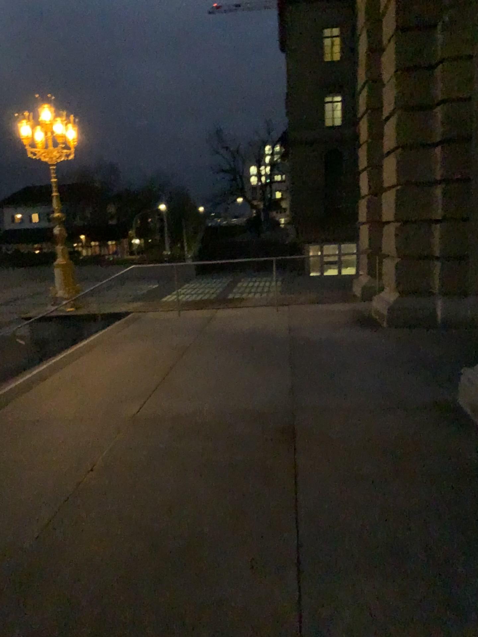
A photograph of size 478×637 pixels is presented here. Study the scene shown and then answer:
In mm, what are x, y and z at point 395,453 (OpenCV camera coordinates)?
(1038, 930, 3492)

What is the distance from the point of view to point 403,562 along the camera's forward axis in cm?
241

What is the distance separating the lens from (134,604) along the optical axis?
2.23 meters

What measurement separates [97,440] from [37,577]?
1.55 metres

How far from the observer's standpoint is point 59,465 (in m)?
3.58

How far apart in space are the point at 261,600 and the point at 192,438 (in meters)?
1.77

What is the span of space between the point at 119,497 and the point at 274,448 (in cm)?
112

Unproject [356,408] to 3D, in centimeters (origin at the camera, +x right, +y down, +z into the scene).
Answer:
(96, 79, 433)

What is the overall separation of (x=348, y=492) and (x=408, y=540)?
19.7 inches

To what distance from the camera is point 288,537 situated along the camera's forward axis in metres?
2.64

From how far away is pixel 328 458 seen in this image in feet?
11.4

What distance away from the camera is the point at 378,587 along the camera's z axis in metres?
2.26

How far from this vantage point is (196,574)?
240cm

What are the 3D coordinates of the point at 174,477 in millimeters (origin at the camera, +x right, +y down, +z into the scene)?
(-399, 1043, 3328)

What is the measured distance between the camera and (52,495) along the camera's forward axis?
10.4ft

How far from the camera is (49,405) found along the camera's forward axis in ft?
15.8
